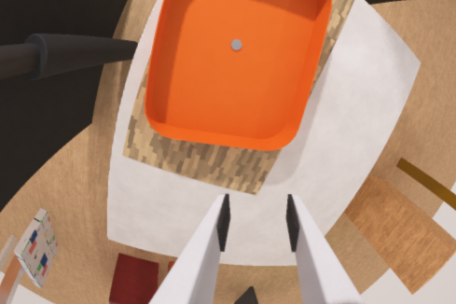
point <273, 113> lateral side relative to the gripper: Right.
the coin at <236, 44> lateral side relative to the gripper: Left.
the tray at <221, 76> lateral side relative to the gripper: Left.
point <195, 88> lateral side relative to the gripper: Left.
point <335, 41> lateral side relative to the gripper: Right.
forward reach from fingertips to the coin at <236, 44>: 0.270 meters.
